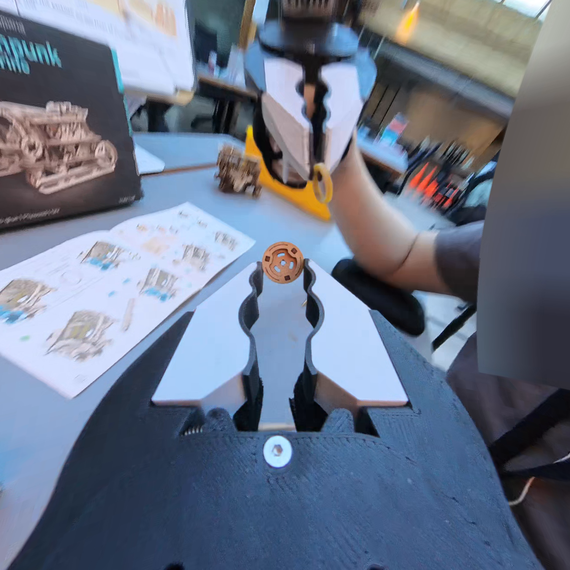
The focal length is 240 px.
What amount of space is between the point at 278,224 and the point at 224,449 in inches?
18.96

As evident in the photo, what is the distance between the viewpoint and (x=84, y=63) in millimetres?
251

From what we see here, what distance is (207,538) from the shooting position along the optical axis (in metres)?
0.040

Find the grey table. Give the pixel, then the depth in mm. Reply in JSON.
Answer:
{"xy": [185, 191], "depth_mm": 456}

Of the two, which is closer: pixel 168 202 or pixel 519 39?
pixel 168 202

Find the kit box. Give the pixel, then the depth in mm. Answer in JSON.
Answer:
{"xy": [61, 139], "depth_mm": 255}

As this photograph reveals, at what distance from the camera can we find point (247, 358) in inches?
2.96

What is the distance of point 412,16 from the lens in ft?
15.767

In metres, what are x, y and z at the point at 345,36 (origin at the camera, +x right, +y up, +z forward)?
(0.046, 0.187, 0.180)

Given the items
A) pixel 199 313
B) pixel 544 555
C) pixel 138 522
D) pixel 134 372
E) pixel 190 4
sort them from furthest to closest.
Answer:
pixel 190 4, pixel 544 555, pixel 199 313, pixel 134 372, pixel 138 522

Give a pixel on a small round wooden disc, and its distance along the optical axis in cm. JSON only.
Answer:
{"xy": [283, 262], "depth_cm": 15.3}

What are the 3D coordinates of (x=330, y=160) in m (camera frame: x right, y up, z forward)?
(0.024, 0.067, 0.128)

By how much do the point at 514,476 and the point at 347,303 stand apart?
0.254m

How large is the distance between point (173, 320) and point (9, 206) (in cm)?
19.6

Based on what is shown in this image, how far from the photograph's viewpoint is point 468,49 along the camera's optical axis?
478.7 centimetres

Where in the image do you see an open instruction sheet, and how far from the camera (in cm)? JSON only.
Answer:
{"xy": [123, 277], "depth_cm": 25.9}

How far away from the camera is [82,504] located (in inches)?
1.83

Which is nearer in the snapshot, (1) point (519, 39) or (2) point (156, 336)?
(2) point (156, 336)

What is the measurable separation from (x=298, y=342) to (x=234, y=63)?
3435mm

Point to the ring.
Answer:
(322, 183)

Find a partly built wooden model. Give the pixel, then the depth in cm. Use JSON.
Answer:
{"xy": [237, 175], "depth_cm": 49.8}

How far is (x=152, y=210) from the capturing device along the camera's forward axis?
372 millimetres

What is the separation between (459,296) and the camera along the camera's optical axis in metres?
0.375
